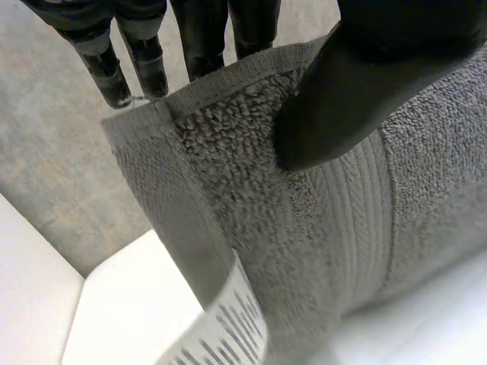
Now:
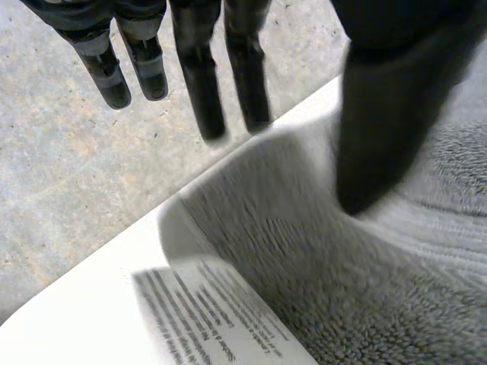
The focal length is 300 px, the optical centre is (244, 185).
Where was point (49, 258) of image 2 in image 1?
[116, 234]
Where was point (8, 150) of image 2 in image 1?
[94, 160]
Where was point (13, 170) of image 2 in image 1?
[96, 174]
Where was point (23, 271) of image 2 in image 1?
[100, 242]
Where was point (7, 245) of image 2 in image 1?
[90, 224]
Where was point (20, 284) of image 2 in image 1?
[97, 250]
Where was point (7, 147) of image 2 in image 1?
[94, 158]
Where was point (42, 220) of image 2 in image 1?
[113, 208]
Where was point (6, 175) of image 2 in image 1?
[92, 177]
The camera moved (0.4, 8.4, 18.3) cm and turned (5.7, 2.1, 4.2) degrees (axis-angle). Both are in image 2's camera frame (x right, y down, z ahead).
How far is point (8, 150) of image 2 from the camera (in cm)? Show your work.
Same point in image 1: (94, 160)
Lens distortion: small
With the camera's turn undone = (94, 160) rotated by (-5.7, -2.1, -4.2) degrees = (80, 201)
Parallax in x = 80 - 8 = 72 px
Pixels from centre = 80 - 244 = -164 px
Depth = (focal length * move right - pixels from centre * move ahead) / parallax = (300 * 0.4 - (-164) * 18.3) / 72 = (120 - (-3001.2)) / 72 = 3121.2 / 72 = 43.3 cm
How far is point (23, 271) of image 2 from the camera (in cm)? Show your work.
Same point in image 1: (100, 242)
Lens distortion: small
With the camera's turn undone = (100, 242) rotated by (-5.7, -2.1, -4.2) degrees = (88, 286)
Parallax in x = 88 - 23 = 65 px
Pixels from centre = 88 - 244 = -156 px
Depth = (focal length * move right - pixels from centre * move ahead) / parallax = (300 * 0.4 - (-156) * 18.3) / 65 = (120 - (-2854.8)) / 65 = 2974.8 / 65 = 45.8 cm
